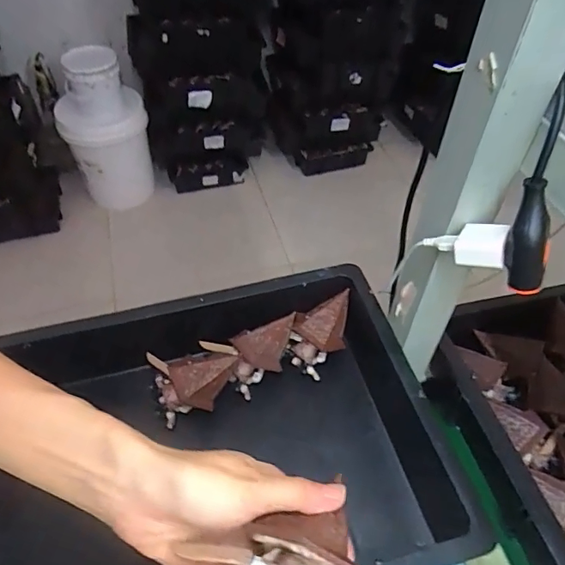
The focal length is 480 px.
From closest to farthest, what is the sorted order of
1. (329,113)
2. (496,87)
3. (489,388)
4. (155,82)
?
(496,87)
(489,388)
(155,82)
(329,113)

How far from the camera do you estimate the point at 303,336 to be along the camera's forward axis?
0.546 m

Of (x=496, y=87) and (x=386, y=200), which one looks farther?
(x=386, y=200)

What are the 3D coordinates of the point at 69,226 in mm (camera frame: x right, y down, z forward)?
(-758, -201, 1720)

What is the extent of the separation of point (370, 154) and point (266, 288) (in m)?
1.410

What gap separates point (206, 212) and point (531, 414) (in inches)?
58.44

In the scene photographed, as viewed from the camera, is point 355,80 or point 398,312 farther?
point 355,80

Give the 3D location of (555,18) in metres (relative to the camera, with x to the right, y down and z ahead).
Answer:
(0.142, -0.137, 0.252)

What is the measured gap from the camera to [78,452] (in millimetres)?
269

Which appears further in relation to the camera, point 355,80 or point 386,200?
point 386,200

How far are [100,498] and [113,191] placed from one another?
58.28 inches

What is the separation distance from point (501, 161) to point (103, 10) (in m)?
1.507

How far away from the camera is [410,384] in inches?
18.48

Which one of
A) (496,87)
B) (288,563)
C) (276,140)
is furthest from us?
(276,140)

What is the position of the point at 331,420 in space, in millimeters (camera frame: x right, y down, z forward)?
(54, 151, 529)

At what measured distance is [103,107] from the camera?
1517 millimetres

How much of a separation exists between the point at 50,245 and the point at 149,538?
1639mm

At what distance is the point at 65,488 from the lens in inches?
10.66

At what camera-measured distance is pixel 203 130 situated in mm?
1623

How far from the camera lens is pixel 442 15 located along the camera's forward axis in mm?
1542

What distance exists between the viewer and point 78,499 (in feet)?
0.886

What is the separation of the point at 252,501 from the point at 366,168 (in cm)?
171.4

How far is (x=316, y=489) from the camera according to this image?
0.911 ft
